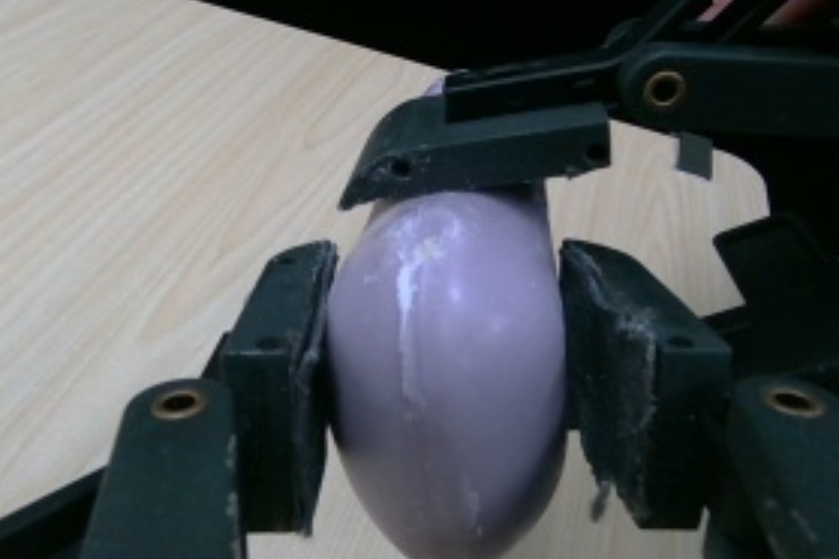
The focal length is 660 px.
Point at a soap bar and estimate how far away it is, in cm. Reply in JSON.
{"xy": [446, 383], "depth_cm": 6.7}
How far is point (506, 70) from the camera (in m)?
0.10
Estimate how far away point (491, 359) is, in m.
0.07
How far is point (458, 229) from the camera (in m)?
0.07
